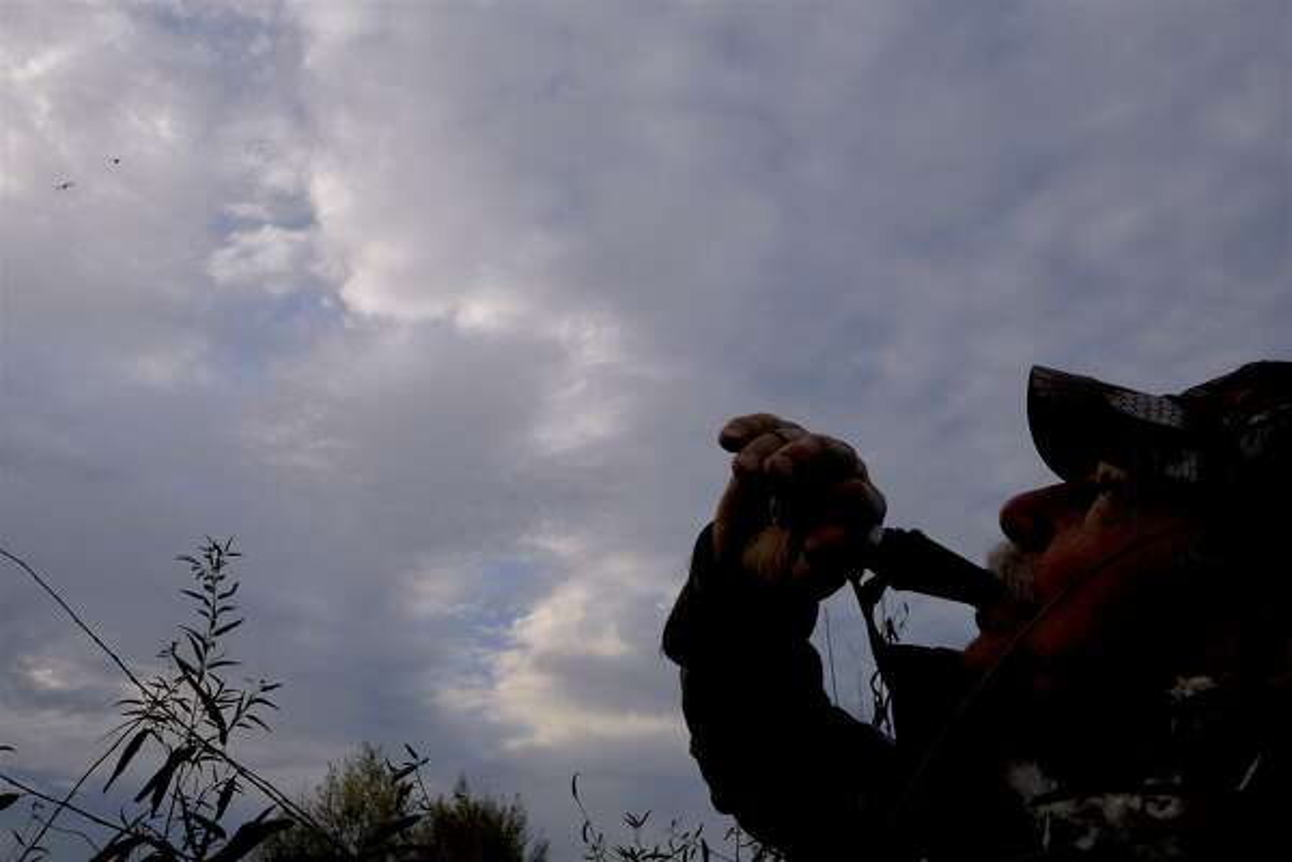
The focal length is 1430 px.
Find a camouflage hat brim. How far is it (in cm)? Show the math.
Position in the image: (1112, 429)
Opposite edges: (1028, 406), (1204, 453)
Size in pixels = √((1204 − 1028)² + (453 − 406)²) = 182 px
True size ≈ 10.0 cm
Depth = focal length × true size ÷ size in pixels = 1430 × 10.0 ÷ 182 = 78.6 cm
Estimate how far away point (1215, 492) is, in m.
0.730
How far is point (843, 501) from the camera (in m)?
0.829
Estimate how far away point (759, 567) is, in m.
0.934
